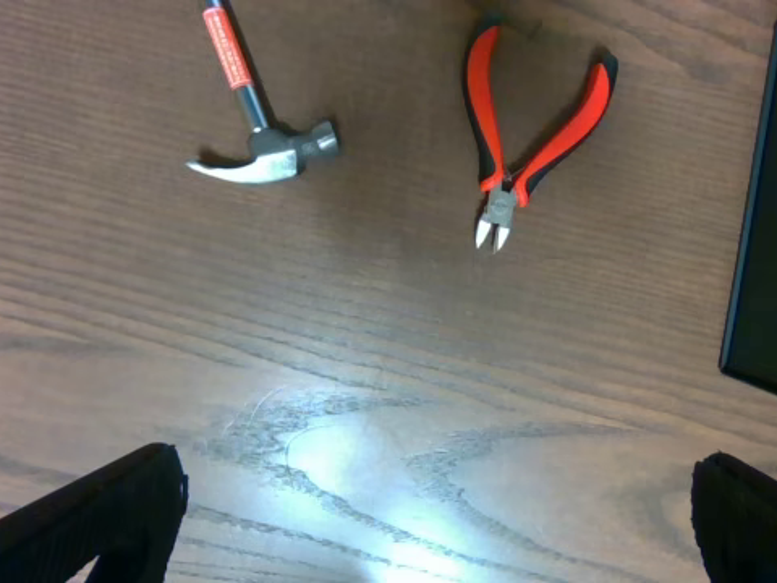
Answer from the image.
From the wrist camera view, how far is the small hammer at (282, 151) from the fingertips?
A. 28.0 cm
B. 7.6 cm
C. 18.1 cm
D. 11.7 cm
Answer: C
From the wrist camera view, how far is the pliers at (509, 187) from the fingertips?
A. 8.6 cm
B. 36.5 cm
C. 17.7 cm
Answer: C
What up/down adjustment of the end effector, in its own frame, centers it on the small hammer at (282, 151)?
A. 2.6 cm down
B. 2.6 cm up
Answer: B
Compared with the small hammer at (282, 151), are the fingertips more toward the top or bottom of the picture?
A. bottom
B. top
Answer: A
